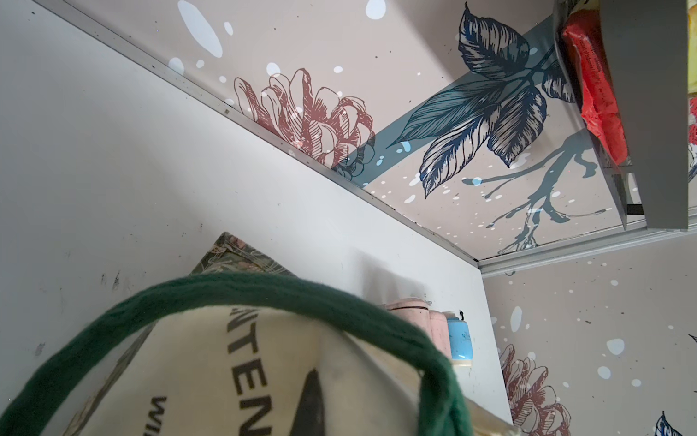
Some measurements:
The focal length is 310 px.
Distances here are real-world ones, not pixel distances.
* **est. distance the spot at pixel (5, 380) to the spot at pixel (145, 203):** 0.149 m
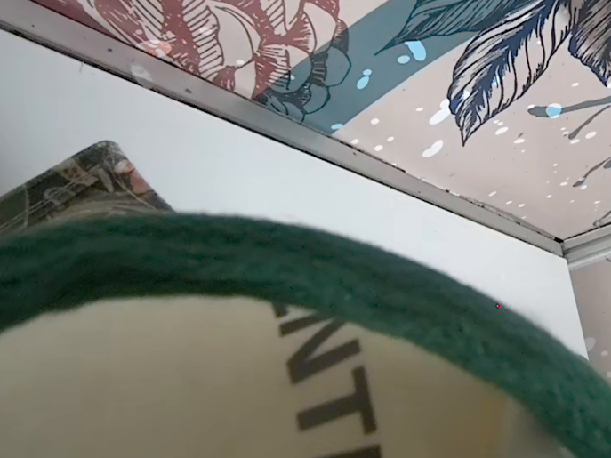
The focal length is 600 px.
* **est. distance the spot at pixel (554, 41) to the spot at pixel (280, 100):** 0.236 m
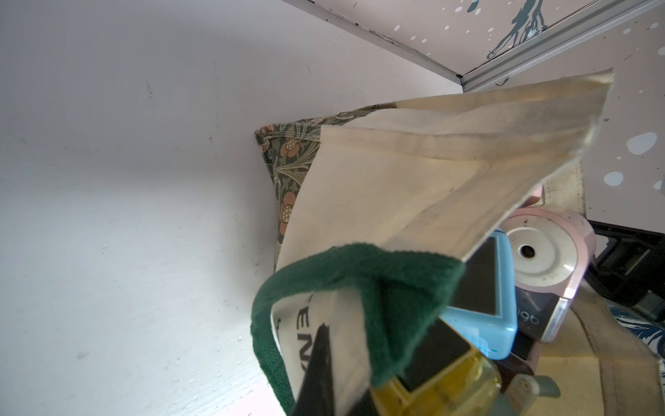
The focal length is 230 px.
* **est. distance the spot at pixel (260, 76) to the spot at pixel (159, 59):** 0.090 m
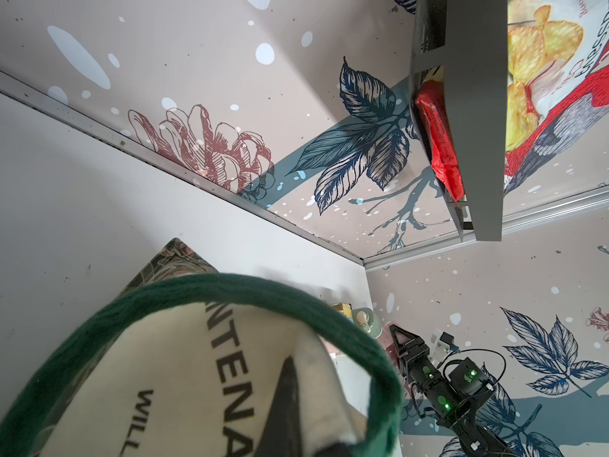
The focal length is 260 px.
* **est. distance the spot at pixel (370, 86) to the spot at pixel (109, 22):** 0.308 m
